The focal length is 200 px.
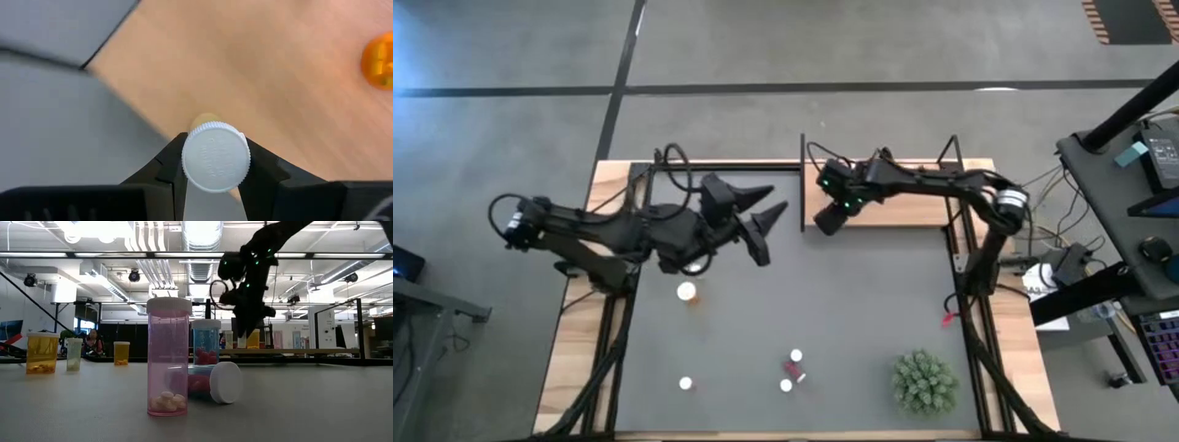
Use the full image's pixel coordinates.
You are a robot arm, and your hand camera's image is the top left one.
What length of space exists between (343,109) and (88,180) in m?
0.222

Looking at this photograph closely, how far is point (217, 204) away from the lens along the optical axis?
0.189 meters

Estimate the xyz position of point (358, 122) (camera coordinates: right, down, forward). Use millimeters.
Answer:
(112, 8, 135)

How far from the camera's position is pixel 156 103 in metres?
0.137

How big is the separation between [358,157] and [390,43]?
77 mm

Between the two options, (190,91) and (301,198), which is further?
(190,91)

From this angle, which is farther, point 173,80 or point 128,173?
point 128,173

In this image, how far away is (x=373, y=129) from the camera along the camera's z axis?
135 mm

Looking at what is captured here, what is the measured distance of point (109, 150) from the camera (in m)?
0.187

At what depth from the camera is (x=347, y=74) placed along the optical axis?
13.2 cm

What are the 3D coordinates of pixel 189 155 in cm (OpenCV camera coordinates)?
(-0.2, 1.7, 7.2)

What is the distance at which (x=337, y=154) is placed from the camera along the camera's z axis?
0.137 meters

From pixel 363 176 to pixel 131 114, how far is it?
188 mm

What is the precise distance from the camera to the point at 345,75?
13.2cm

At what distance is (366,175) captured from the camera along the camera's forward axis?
13.8 cm

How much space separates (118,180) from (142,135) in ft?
0.163

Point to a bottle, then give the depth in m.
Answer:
[216, 155], 0.072 m

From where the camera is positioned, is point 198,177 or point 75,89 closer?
point 198,177
